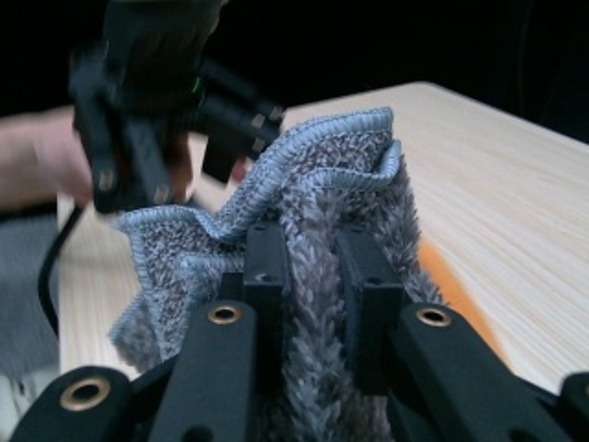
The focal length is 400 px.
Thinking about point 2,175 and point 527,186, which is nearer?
point 2,175

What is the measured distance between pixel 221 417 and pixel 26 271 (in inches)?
61.80

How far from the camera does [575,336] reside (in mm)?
282

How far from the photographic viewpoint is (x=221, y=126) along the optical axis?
0.670 feet

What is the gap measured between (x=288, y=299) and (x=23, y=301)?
1.44 m

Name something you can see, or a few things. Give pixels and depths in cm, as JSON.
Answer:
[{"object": "limp grey towel", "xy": [308, 229], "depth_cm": 8.7}]

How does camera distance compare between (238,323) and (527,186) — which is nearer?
(238,323)

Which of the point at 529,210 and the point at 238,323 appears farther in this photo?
the point at 529,210

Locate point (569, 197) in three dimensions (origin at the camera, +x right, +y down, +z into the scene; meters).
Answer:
(0.274, -0.023, 0.419)

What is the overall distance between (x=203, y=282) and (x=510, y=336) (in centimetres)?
26.2

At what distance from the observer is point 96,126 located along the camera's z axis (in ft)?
0.55

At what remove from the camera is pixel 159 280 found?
3.65 inches

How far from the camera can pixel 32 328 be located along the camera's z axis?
111.2 cm

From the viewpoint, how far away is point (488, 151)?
503 millimetres

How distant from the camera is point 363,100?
25.90 inches

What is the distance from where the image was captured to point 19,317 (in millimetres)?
1147

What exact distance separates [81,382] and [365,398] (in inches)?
2.04

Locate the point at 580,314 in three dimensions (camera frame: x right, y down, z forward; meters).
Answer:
(0.202, 0.066, 0.297)
